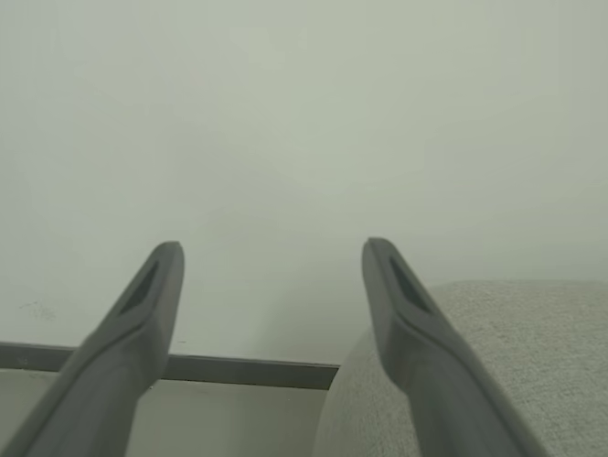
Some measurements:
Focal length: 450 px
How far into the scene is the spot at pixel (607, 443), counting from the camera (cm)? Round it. 19cm.
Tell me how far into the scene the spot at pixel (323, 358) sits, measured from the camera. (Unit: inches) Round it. 25in.
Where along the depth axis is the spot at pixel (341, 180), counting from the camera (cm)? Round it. 52cm.
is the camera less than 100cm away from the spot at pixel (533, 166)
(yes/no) Yes.
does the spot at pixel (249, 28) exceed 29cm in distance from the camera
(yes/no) Yes.
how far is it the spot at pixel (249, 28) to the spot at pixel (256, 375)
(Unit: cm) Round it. 45cm.
